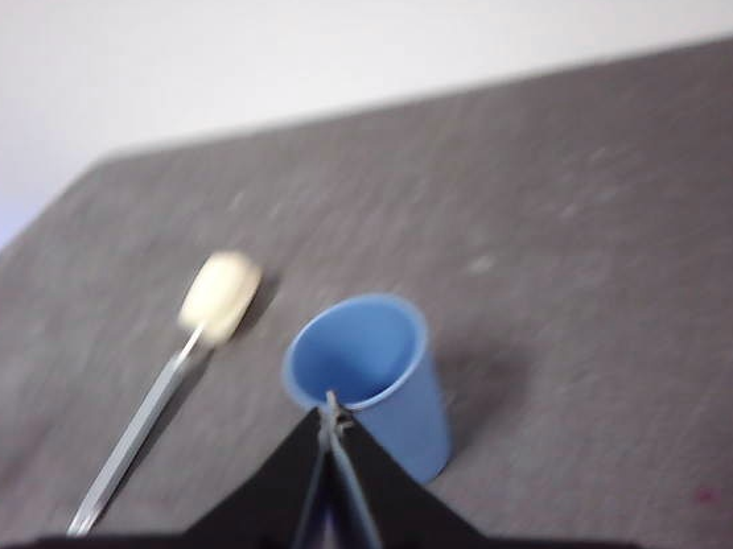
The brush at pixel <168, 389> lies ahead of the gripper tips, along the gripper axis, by 35cm.
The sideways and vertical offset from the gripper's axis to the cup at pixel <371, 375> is 3cm right and 12cm down.
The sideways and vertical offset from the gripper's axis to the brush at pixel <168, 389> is 14cm left and 19cm down.
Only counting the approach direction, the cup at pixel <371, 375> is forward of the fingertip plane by 24cm.
